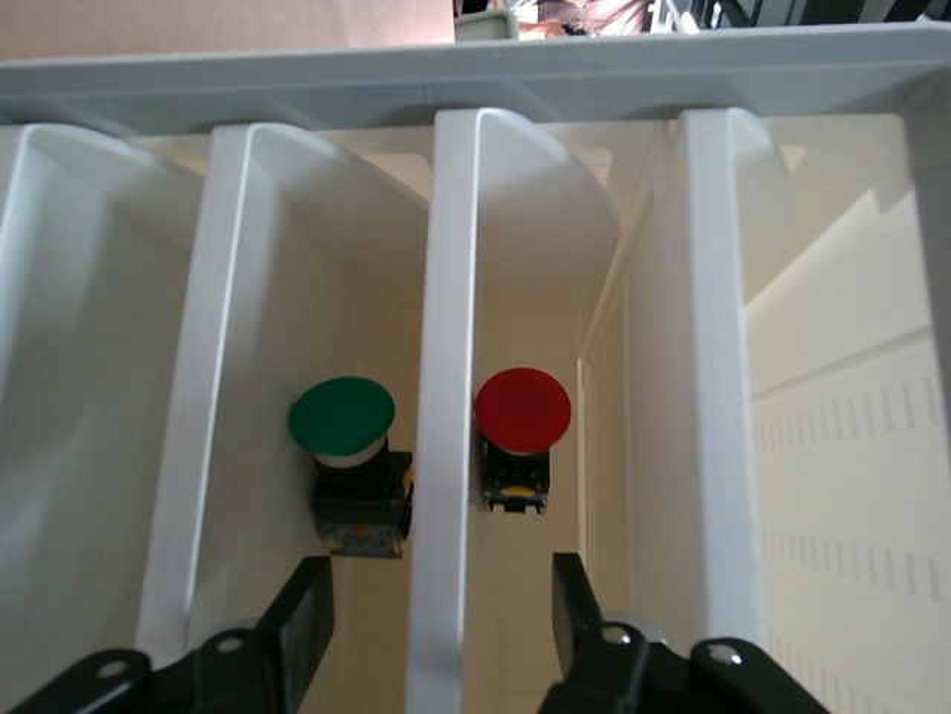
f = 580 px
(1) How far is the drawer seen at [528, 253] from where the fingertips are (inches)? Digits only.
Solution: 5
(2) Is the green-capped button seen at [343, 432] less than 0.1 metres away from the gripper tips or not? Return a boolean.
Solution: true
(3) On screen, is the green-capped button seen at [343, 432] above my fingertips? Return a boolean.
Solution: true
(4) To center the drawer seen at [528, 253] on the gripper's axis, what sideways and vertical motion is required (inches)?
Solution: right 1, then up 4
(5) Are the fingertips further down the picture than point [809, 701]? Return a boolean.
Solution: false
